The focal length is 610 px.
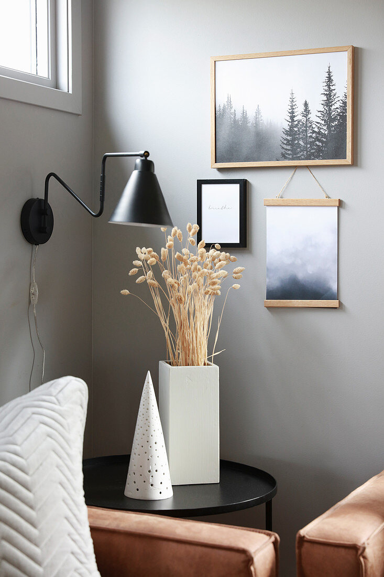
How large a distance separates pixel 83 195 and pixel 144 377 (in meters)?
0.73

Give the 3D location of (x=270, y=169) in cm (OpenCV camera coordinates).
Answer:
(28, -42, 215)

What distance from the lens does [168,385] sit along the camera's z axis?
1.86 m

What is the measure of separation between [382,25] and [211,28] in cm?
60

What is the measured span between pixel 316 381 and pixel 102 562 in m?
1.01

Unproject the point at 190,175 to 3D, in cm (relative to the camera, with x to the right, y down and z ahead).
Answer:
(-1, -42, 225)

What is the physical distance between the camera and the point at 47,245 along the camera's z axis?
2.11 meters

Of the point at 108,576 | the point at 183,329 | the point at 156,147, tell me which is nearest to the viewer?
the point at 108,576

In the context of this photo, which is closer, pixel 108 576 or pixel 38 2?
pixel 108 576

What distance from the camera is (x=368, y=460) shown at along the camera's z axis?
6.79ft

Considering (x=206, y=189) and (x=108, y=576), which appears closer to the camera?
(x=108, y=576)

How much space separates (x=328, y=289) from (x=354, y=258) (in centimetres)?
14

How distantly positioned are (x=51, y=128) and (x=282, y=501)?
1.54 metres

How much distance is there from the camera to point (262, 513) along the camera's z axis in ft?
7.14

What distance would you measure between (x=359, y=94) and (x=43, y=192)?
1123mm

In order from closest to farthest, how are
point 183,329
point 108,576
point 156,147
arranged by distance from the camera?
1. point 108,576
2. point 183,329
3. point 156,147

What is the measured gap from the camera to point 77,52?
7.38ft

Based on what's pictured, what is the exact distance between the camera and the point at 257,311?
2.18 metres

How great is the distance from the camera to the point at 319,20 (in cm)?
207

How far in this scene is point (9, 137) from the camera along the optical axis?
6.31 ft

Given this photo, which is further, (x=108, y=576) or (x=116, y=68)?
(x=116, y=68)

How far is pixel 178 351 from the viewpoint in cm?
197

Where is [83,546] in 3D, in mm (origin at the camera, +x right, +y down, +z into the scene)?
(-205, 488, 1149)
